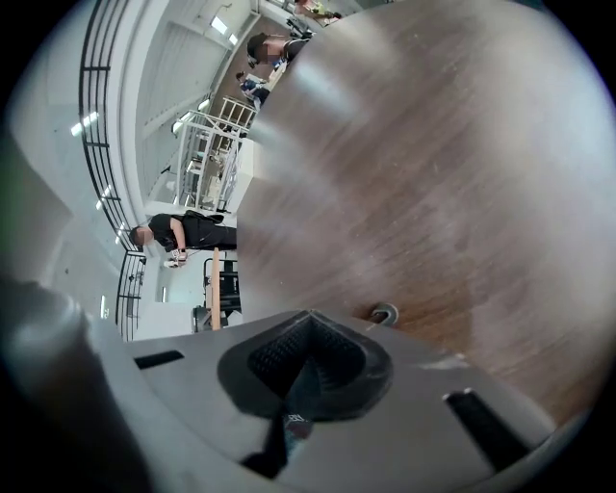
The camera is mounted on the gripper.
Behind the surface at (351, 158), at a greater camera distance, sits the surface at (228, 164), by 232.9 cm.
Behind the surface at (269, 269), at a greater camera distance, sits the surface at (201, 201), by 254.6 cm.
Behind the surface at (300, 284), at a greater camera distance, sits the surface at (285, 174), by 7.3 cm.
